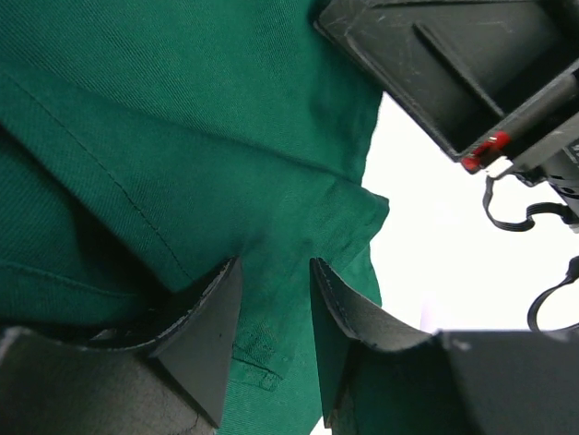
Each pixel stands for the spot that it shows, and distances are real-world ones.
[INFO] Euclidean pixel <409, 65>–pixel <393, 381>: 133 millimeters
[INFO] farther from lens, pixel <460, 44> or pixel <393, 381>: Pixel <460, 44>
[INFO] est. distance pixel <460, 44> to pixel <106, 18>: 123 millimeters
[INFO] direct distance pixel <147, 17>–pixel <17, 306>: 79 millimeters
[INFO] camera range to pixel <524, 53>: 140 millimeters
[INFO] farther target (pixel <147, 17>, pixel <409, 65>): Pixel <409, 65>
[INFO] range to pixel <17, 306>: 79 millimeters
